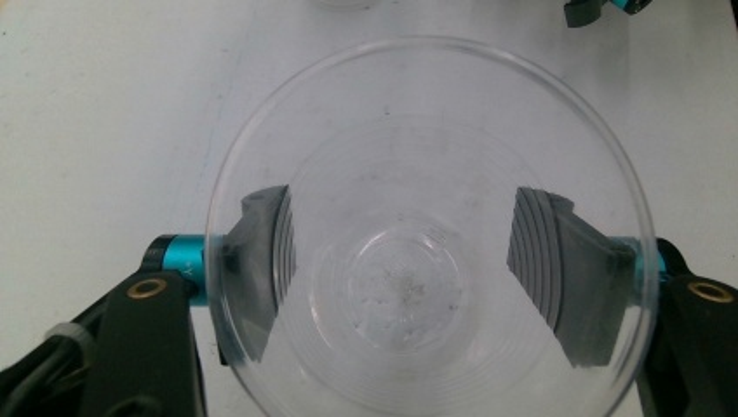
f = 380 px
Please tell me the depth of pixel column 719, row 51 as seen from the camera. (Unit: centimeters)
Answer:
22.2 centimeters or so.
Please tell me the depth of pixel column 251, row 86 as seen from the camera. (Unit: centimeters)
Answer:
24.0 centimeters or so.
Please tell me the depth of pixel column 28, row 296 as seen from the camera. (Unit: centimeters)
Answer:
20.0 centimeters or so.
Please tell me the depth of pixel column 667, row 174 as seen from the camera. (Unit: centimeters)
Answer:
19.6 centimeters or so.
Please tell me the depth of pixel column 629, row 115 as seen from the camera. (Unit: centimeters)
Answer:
21.1 centimeters or so.
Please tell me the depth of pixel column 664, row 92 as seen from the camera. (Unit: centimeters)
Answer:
21.5 centimeters or so.
